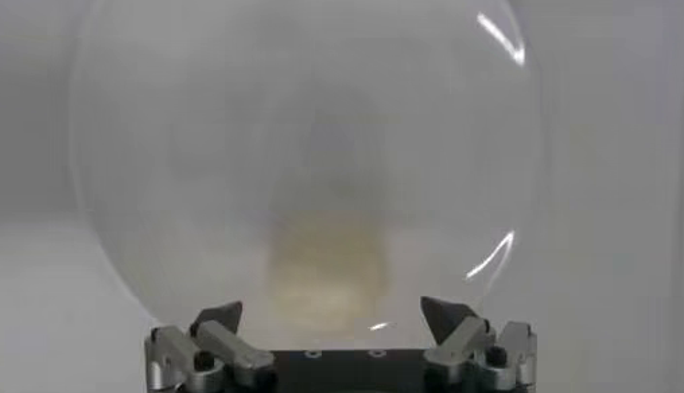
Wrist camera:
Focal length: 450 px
By my estimate, the bun seen at column 327, row 265 is 30.8cm from the camera.
By my estimate, pixel column 181, row 32 is 26.0cm from the camera.
By my estimate, pixel column 117, row 104 is 24.9cm from the camera.
By my estimate, pixel column 275, row 179 is 29.2cm from the camera.
By my estimate, pixel column 311, row 255 is 30.4cm from the camera.
